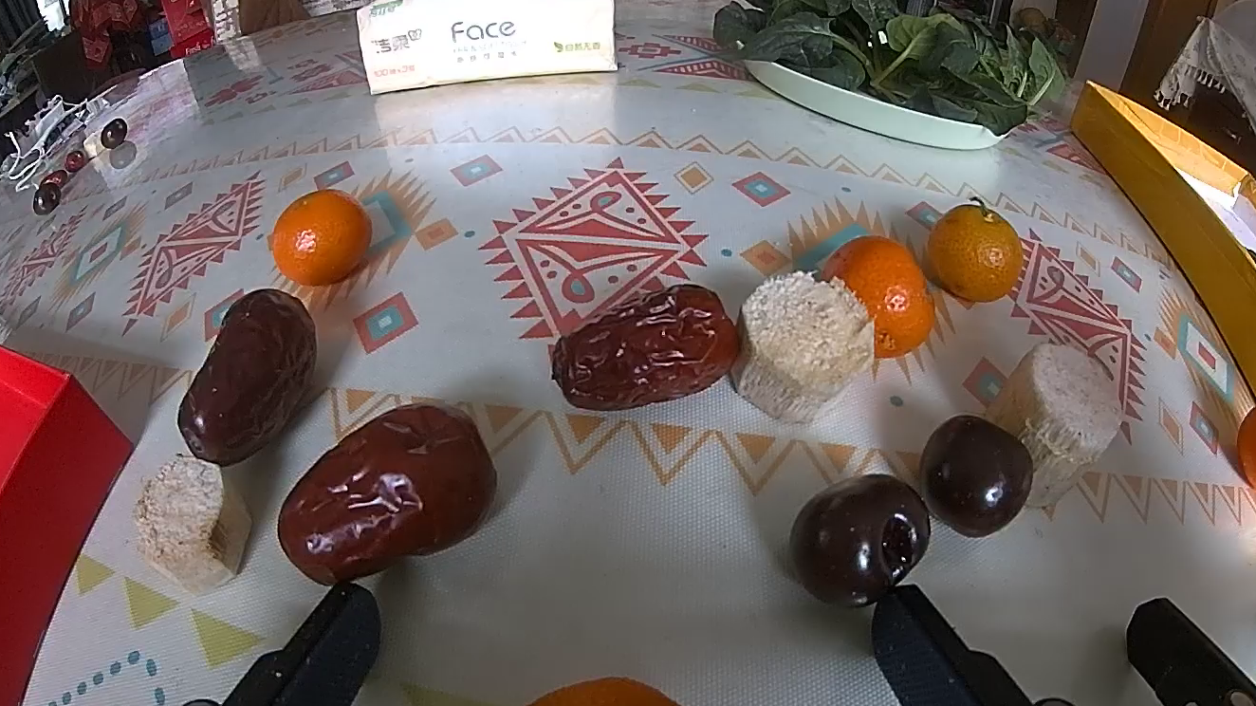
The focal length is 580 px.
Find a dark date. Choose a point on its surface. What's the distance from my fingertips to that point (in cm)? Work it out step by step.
Where the fingertips would meet: at (627, 571), depth: about 13.1 cm
Dark date: at (665, 343), depth: about 12.5 cm
Ahead = object depth - fingertip depth = 12.5 - 13.1 = -0.6 cm
Right of the fingertips: about 0.8 cm
Down from the fingertips: about -5.1 cm
Distance = sqrt(ahead^2 + right^2 + down^2) = sqrt((-0.6)^2 + 0.8^2 + (-5.1)^2) = 5.2 cm
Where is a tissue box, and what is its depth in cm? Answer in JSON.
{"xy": [512, 17], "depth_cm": 23.6}
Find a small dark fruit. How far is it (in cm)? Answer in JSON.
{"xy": [865, 531], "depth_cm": 9.6}
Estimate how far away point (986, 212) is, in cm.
15.1
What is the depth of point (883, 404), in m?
0.142
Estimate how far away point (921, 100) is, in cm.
21.5
